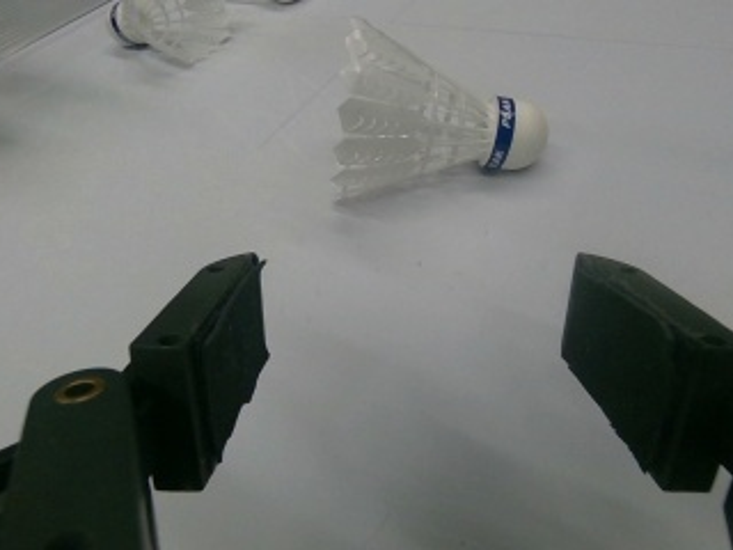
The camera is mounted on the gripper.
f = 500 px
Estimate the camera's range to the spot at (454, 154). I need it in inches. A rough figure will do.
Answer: Roughly 7 in.
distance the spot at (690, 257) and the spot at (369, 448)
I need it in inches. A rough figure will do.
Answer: Roughly 5 in.
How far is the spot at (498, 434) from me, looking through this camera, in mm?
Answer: Roughly 127 mm.
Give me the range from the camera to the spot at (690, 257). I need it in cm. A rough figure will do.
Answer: Roughly 16 cm.
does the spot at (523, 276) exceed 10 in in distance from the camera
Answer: No.
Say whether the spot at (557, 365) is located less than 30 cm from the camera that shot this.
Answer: Yes.
